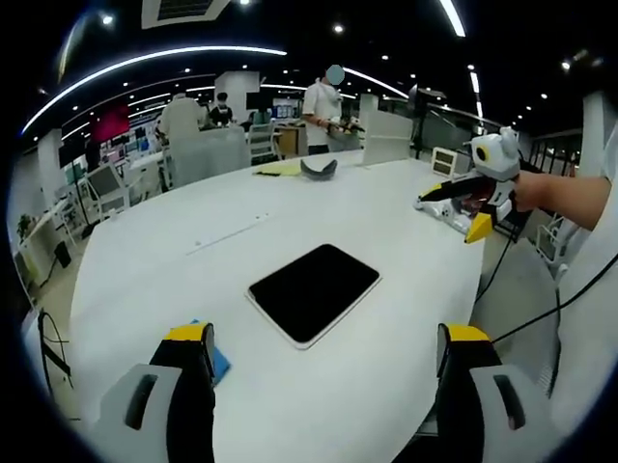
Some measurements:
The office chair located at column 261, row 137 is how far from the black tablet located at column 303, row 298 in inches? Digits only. 131.4
